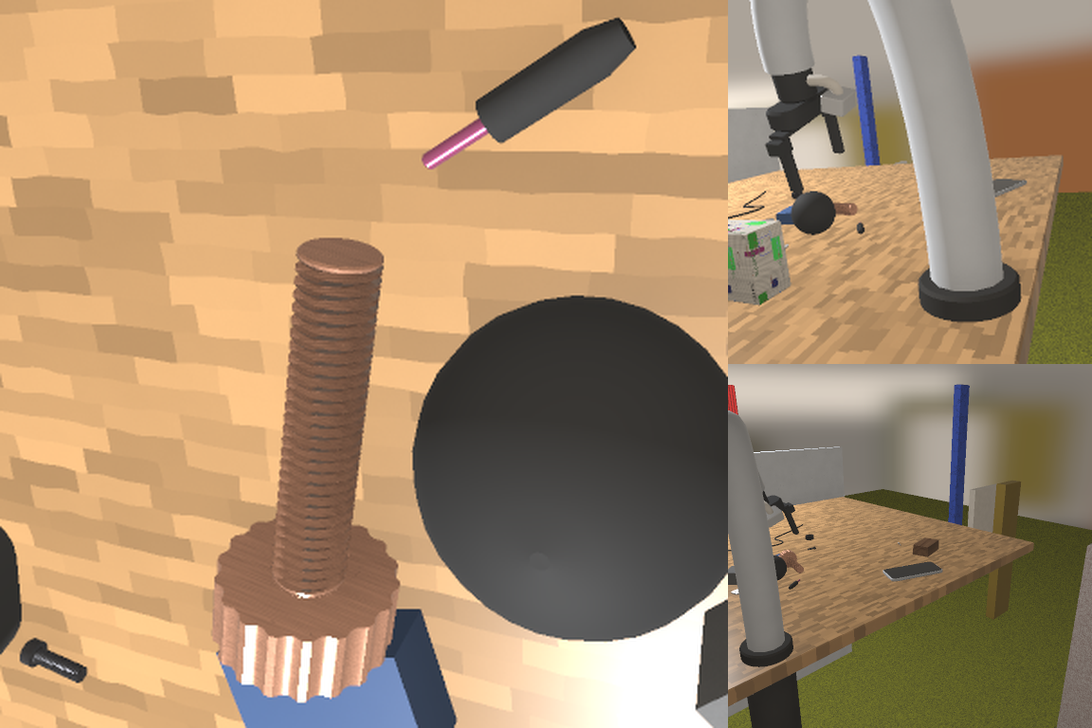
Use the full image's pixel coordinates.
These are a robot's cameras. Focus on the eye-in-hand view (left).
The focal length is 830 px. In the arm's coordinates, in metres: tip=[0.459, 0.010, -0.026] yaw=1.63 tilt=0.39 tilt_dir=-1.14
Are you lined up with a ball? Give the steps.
Ball: pixel (584, 469)
Spot straight below the gripper: (494, 450)
Gap right in the picture ~ 0.016 m
Gap up in the picture ~ 0.000 m
Picture right, in the arm's axes = (cos(yaw), sin(yaw)) = (cos(1.63), sin(1.63)) = (-0.059, 0.998)
Picture up, in the arm's axes = (-sin(yaw), cos(yaw)) = (-0.998, -0.059)
Move = gap right * picture right + gap up * picture up = 0.016 * (-0.059, 0.998) + 0.000 * (-0.998, -0.059) = (-0.001, 0.016) m
Target = tip + move = (0.459, 0.010) + (-0.001, 0.016) = (0.458, 0.026) m
Length of the move = sqrt((-0.001)**2 + 0.016**2) = 0.016 m
Lined up (within 0.02 m)? 0.016 < 0.02, so yes
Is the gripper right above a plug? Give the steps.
Plug: pixel (541, 87)
Spot straight below the gripper: (494, 450)
Gap right in the picture ~ -0.007 m, after correcting for the viewing angle (in raw pixels, the point is right of the landing spot)
Gap up in the picture ~ 0.054 m
Picture right, in the arm's axes = (cos(yaw), sin(yaw)) = (cos(1.63), sin(1.63)) = (-0.059, 0.998)
Picture up, in the arm's axes = (-sin(yaw), cos(yaw)) = (-0.998, -0.059)
Move = gap right * picture right + gap up * picture up = -0.007 * (-0.059, 0.998) + 0.054 * (-0.998, -0.059) = (-0.053, -0.010) m
Target = tip + move = (0.459, 0.010) + (-0.053, -0.010) = (0.406, 0.000) m
Length of the move = sqrt((-0.053)**2 + (-0.010)**2) = 0.054 m
Lined up (within 0.02 m)? 0.054 >= 0.02, so no
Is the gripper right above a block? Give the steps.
Block: pixel (370, 705)
Spot straight below the gripper: (494, 450)
Gap right in the picture ~ -0.043 m
Gap up in the picture ~ -0.114 m
Picture right, in the arm's axes = (cos(yaw), sin(yaw)) = (cos(1.63), sin(1.63)) = (-0.059, 0.998)
Picture up, in the arm's axes = (-sin(yaw), cos(yaw)) = (-0.998, -0.059)
Move = gap right * picture right + gap up * picture up = -0.043 * (-0.059, 0.998) + (-0.114) * (-0.998, -0.059) = (0.116, -0.036) m
Target = tip + move = (0.459, 0.010) + (0.116, -0.036) = (0.575, -0.026) m
Length of the move = sqrt(0.116**2 + (-0.036)**2) = 0.121 m
Lined up (within 0.02 m)? 0.121 >= 0.02, so no
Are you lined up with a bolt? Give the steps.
Bolt: pixel (308, 584)
Spot straight below the gripper: (494, 450)
Gap right in the picture ~ -0.054 m
Gap up in the picture ~ -0.068 m
Picture right, in the arm's axes = (cos(yaw), sin(yaw)) = (cos(1.63), sin(1.63)) = (-0.059, 0.998)
Picture up, in the arm's axes = (-sin(yaw), cos(yaw)) = (-0.998, -0.059)
Move = gap right * picture right + gap up * picture up = -0.054 * (-0.059, 0.998) + (-0.068) * (-0.998, -0.059) = (0.071, -0.050) m
Target = tip + move = (0.459, 0.010) + (0.071, -0.050) = (0.530, -0.040) m
Length of the move = sqrt(0.071**2 + (-0.050)**2) = 0.087 m
Lined up (within 0.02 m)? 0.087 >= 0.02, so no
